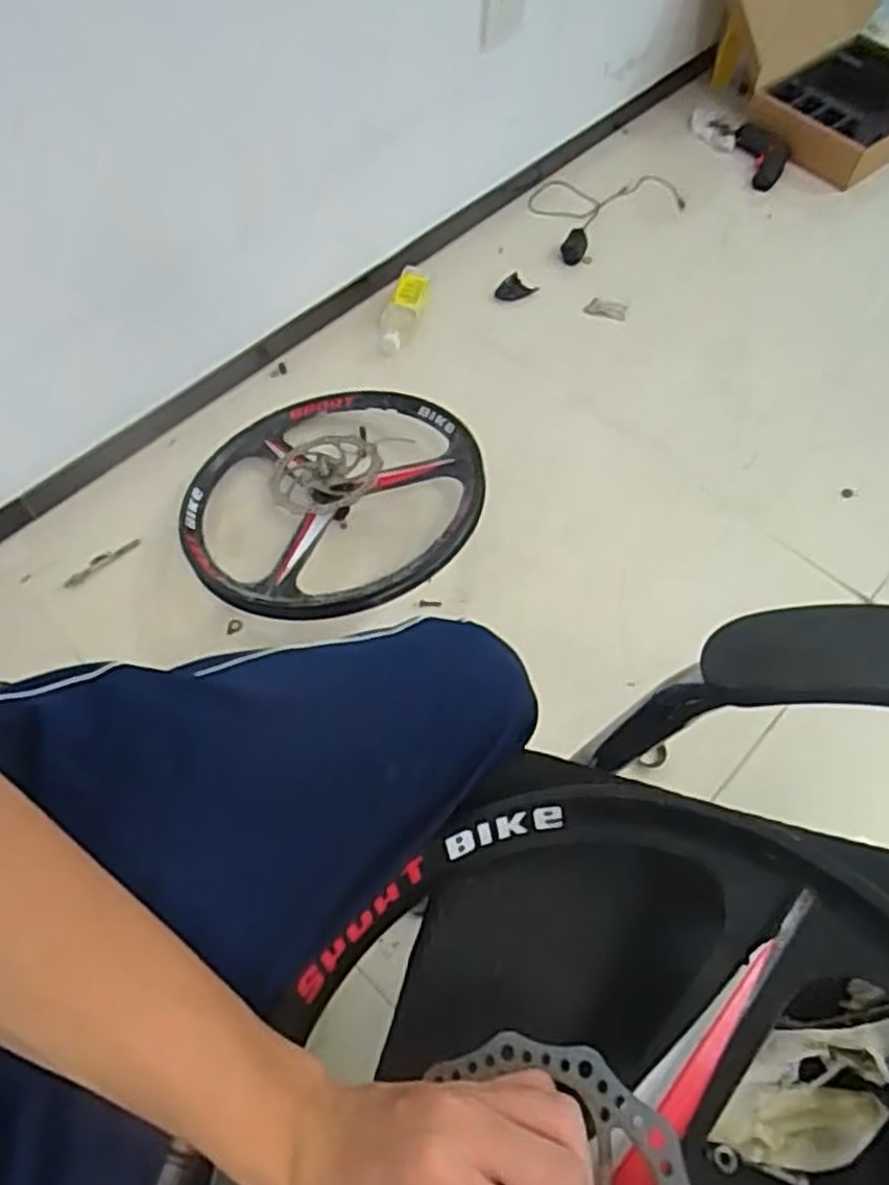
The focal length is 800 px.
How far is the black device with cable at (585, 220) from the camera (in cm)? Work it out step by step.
Endpoints: (558, 254), (680, 191)
Actual size ≈ 26.4 cm
Size in pixels = √((680 − 558)² + (254 − 191)²) = 137 px
Distance from the camera = focal length × actual size ÷ size in pixels = 800 × 26.4 ÷ 137 = 154.2 cm
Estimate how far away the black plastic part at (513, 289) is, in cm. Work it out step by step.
Endpoints: (504, 279), (529, 296)
Actual size ≈ 5.5 cm
Size in pixels = √((529 − 504)² + (296 − 279)²) = 30 px
Distance from the camera = focal length × actual size ÷ size in pixels = 800 × 5.5 ÷ 30 = 146.7 cm
